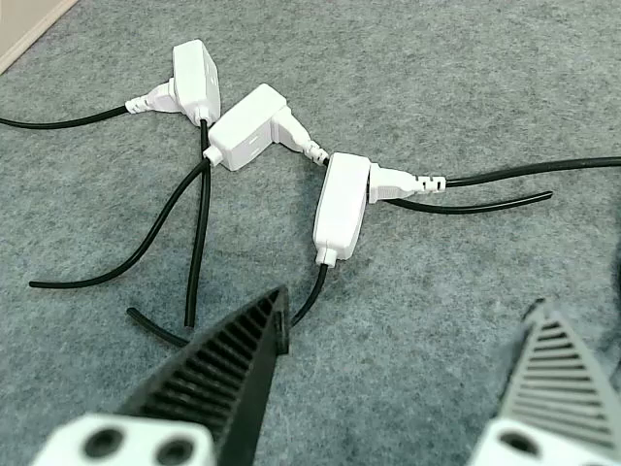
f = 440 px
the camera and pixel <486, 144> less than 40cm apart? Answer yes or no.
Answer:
yes
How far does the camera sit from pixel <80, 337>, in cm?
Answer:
21.8
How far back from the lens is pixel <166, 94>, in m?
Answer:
0.275
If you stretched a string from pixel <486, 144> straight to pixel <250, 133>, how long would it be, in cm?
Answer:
13.3
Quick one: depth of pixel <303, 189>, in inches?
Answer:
9.8
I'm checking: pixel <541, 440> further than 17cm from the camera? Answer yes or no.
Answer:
no
